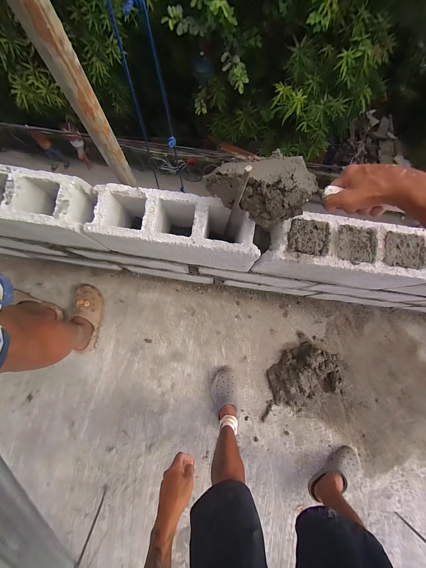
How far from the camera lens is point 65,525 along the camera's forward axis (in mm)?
959

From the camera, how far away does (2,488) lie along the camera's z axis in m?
0.372

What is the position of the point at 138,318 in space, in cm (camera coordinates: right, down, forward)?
(-36.7, 17.2, 107.6)

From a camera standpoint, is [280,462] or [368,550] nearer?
[368,550]

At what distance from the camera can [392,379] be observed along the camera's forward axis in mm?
1073

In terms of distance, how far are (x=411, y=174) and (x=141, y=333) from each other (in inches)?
42.07

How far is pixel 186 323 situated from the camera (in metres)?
1.067

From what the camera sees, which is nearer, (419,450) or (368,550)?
(368,550)

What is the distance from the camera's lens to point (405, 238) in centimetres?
50.1

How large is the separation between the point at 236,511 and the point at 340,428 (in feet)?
2.661

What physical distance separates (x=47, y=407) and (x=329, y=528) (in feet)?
3.715

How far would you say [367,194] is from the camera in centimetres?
31.7

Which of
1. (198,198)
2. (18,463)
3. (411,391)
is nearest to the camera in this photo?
(198,198)

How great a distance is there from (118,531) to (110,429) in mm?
429

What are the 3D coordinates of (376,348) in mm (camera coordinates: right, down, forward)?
(812, 320, 1086)

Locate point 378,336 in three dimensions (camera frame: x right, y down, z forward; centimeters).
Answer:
(82.1, 26.2, 108.2)

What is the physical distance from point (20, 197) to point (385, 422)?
1618mm

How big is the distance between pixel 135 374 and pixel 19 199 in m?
0.834

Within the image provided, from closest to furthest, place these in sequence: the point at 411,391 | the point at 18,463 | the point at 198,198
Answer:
the point at 198,198, the point at 18,463, the point at 411,391

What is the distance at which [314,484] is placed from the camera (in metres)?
0.941

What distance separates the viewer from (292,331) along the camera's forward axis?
1084 millimetres

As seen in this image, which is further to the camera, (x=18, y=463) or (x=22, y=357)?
(x=18, y=463)

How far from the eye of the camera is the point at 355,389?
105.6 centimetres
